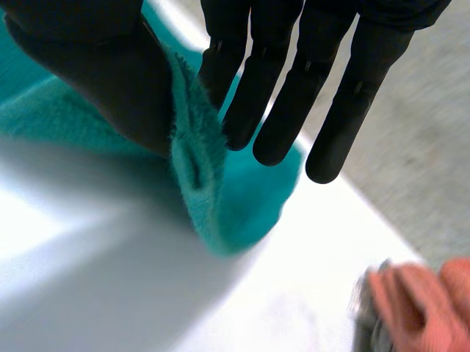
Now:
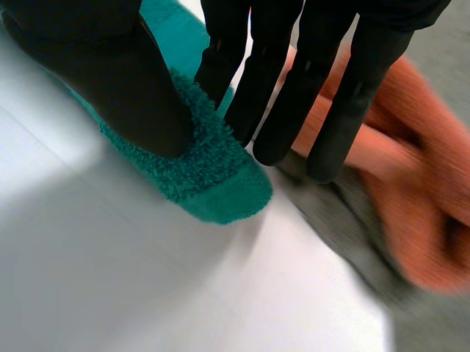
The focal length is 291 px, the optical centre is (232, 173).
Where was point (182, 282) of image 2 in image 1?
out of view
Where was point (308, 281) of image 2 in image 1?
out of view
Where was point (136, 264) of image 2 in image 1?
out of view
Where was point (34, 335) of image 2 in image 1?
out of view
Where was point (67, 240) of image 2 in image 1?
out of view
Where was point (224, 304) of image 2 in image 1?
out of view
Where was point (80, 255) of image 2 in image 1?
out of view
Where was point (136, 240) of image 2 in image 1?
out of view
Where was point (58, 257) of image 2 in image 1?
out of view
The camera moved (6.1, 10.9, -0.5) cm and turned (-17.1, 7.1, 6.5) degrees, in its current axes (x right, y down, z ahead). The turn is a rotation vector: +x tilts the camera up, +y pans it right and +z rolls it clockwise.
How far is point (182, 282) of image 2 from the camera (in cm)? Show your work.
Same point in image 1: out of view, so can't triangulate
Depth by eye ~ 15.0 cm
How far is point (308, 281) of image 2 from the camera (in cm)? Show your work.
Same point in image 1: out of view, so can't triangulate
Depth by eye ~ 20.4 cm
